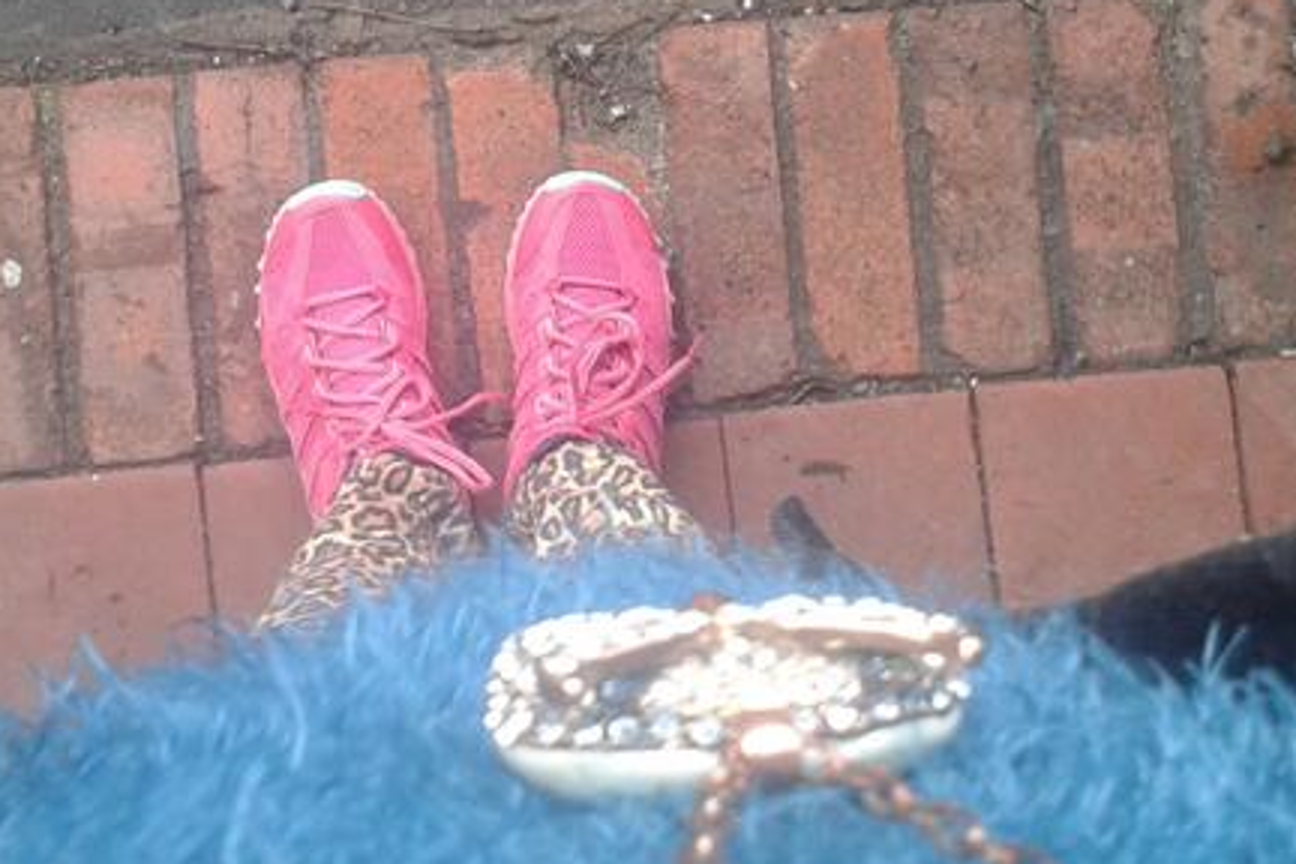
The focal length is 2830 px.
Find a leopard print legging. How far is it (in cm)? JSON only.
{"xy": [442, 523], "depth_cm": 160.8}
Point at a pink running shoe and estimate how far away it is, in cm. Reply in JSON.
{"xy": [349, 340], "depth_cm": 160.7}
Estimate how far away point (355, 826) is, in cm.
104.8
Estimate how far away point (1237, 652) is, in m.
1.155
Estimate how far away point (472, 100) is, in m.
1.657
